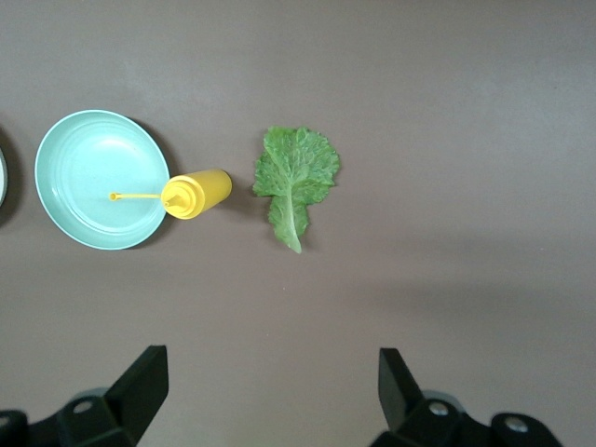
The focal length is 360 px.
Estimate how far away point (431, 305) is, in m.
0.544
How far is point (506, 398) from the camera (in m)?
0.568
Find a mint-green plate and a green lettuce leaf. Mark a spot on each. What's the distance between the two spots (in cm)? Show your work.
Mint-green plate: pixel (96, 154), depth ≈ 52.0 cm
Green lettuce leaf: pixel (299, 162), depth ≈ 49.9 cm
Difference in the image plane ≈ 29.6 cm
Depth difference = 52.0 − 49.9 = 2.1 cm
Distance = √(difference in the image plane² + depth difference²) = √(29.6² + 2.1²) = 29.7 cm
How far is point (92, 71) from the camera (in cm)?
50.2
